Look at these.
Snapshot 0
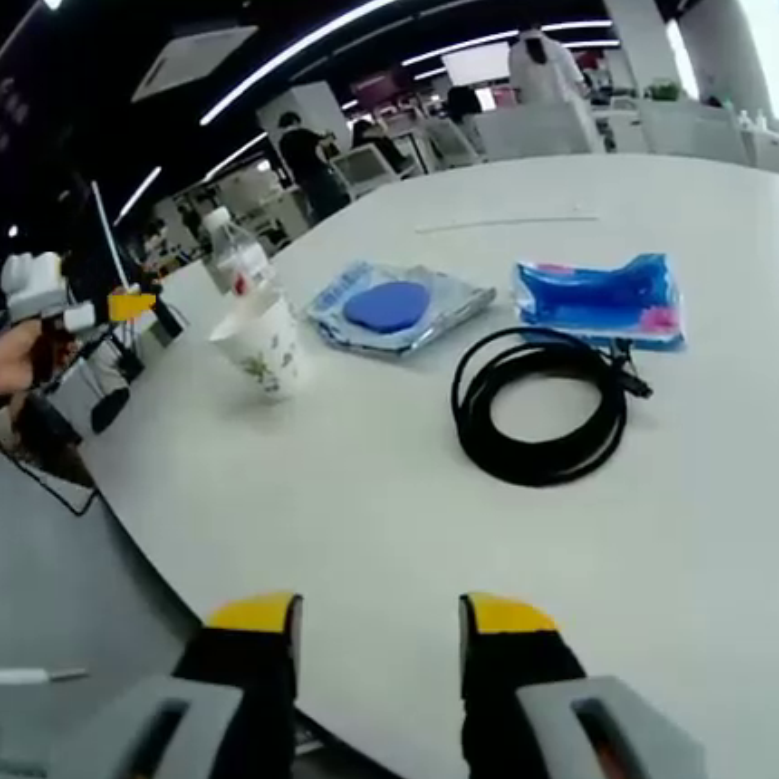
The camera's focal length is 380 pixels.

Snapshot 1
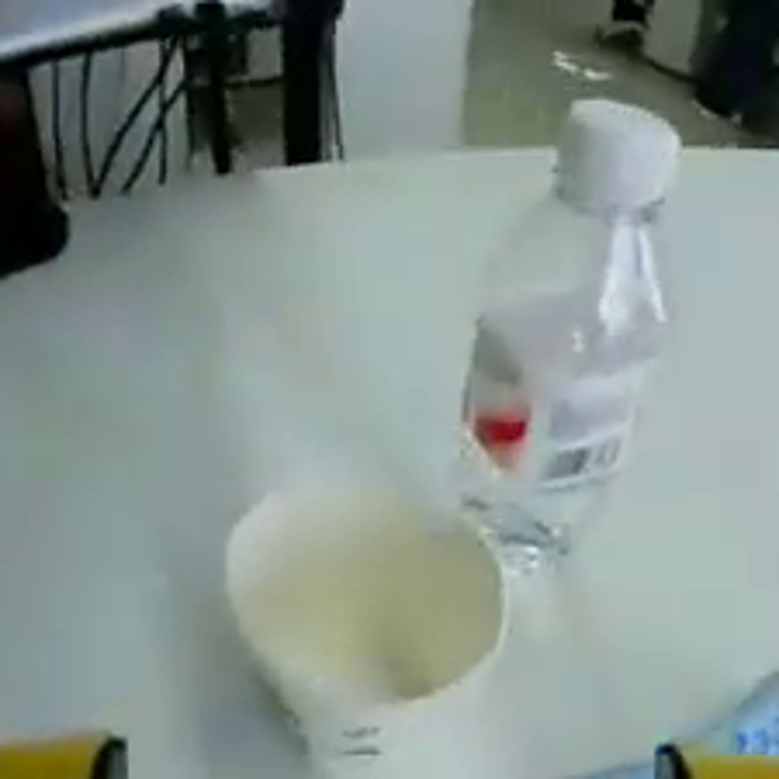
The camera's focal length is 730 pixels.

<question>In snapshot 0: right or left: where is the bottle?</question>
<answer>left</answer>
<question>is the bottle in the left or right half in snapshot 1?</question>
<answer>right</answer>
